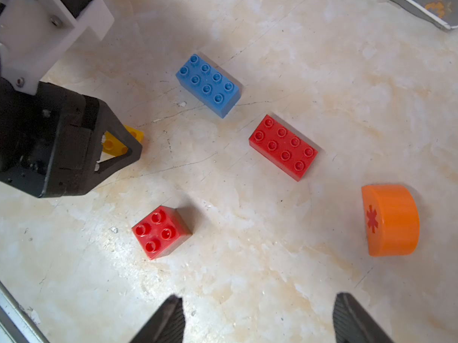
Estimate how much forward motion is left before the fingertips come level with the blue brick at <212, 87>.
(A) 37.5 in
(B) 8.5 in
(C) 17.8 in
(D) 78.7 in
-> B
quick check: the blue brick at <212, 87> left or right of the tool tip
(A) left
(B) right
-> A
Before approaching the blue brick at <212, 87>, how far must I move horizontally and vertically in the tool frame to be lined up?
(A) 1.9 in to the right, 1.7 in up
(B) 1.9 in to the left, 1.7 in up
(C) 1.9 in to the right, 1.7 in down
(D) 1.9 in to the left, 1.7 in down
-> B
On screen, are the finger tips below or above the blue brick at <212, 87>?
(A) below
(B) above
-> A
